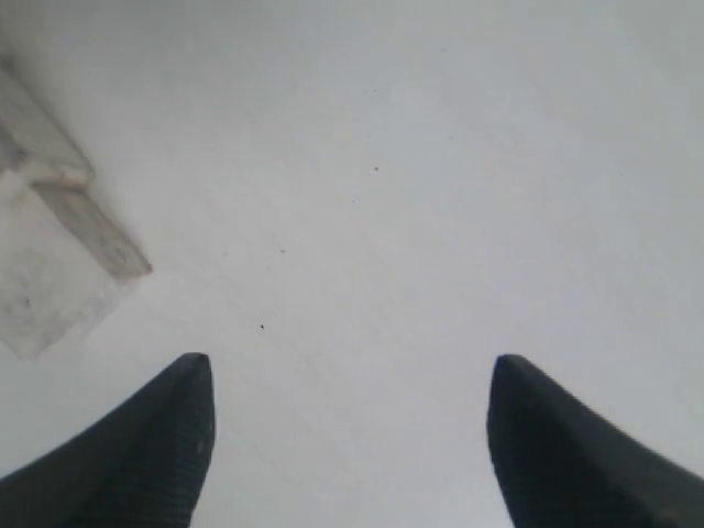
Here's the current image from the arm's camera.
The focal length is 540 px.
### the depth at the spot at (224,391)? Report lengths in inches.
I'd say 8.7 inches.

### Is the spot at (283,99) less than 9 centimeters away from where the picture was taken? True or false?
false

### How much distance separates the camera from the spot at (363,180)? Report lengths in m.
The depth is 0.218 meters.

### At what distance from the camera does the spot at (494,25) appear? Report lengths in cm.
21.6 centimeters, roughly.

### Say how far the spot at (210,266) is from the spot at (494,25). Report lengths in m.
Straight line: 0.148 meters.

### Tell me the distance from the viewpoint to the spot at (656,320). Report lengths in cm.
22.7 centimeters from the camera.

